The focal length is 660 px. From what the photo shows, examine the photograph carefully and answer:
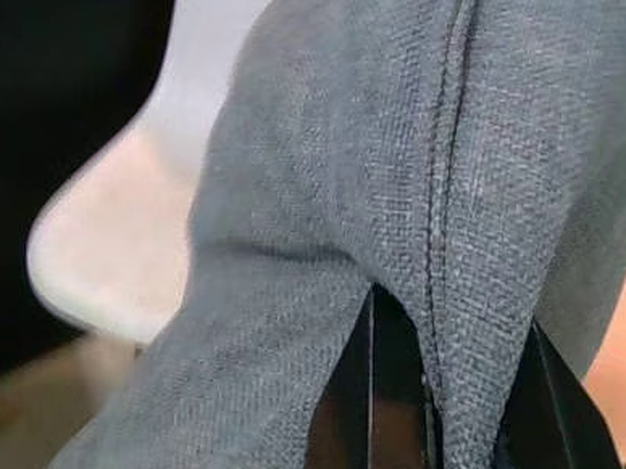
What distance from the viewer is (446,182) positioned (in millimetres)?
77

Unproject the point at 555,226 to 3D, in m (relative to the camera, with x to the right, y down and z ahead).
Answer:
(0.030, -0.001, 0.078)

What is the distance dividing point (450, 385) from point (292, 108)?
0.07 m

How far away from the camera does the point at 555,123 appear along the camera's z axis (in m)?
0.08

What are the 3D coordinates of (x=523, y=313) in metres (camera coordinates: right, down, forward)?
(0.024, 0.009, 0.073)

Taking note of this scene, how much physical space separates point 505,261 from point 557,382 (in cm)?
1.4

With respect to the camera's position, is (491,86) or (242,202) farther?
(242,202)

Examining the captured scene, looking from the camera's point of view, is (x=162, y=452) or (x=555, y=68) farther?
(x=162, y=452)

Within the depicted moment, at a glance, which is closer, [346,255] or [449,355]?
[449,355]

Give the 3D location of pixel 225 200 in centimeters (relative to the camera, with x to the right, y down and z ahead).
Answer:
(-1.9, -0.8, 15.0)

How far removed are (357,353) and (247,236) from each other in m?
0.07

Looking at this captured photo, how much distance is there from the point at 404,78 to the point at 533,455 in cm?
5.1

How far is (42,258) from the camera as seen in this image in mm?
762

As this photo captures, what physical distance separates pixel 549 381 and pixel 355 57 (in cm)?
5.7

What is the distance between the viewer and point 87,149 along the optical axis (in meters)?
0.96

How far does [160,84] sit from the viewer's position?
2.858 feet

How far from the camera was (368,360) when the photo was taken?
0.07m

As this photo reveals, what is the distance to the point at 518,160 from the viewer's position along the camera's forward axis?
77 mm

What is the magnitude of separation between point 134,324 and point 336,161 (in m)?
0.61

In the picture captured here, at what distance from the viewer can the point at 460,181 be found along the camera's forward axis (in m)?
0.08

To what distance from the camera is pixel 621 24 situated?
0.10m
